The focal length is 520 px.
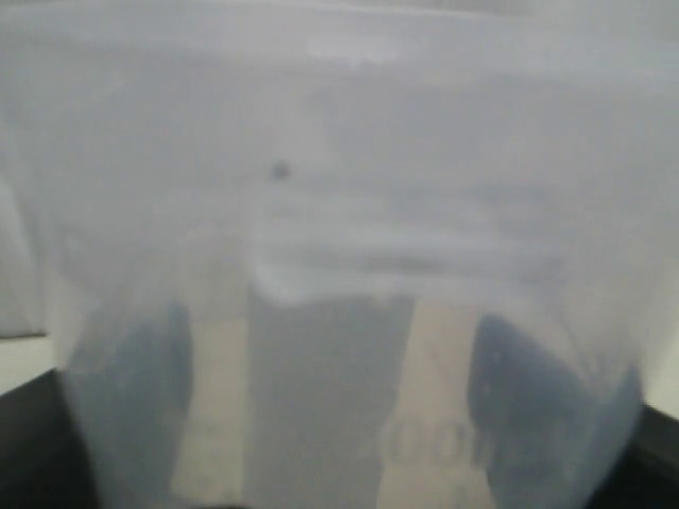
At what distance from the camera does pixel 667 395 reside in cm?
25.2

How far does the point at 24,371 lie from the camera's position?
25.4 centimetres
